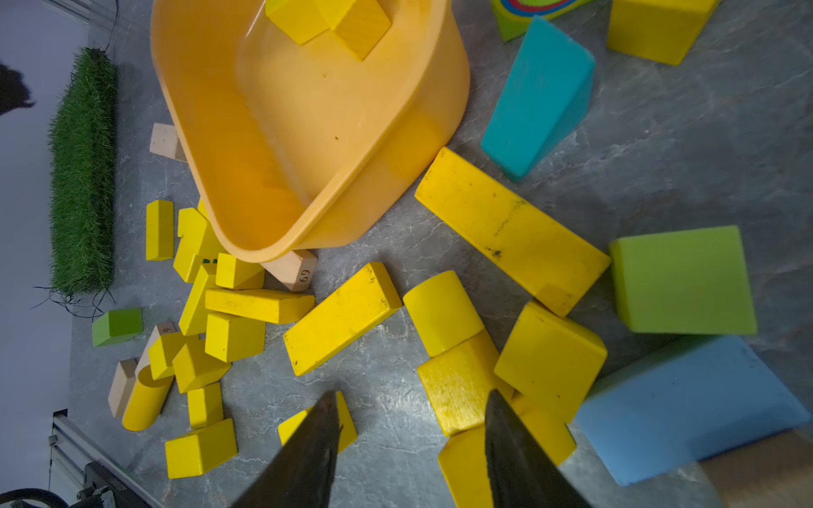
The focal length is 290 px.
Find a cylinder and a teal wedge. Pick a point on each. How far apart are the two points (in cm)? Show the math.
Cylinder: pixel (443, 310), depth ≈ 13.2 cm
Teal wedge: pixel (536, 96), depth ≈ 11.6 cm
Difference across the image ≈ 9.2 cm
Depth difference = 13.2 - 11.6 = 1.6 cm
Total distance = √(difference across the image² + depth difference²) = √(9.2² + 1.6²) = 9.3 cm
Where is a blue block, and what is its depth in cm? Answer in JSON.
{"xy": [687, 413], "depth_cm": 9.8}
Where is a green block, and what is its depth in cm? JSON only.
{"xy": [681, 280], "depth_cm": 9.0}
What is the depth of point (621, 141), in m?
0.124
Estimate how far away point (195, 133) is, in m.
0.185
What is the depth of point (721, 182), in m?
0.108
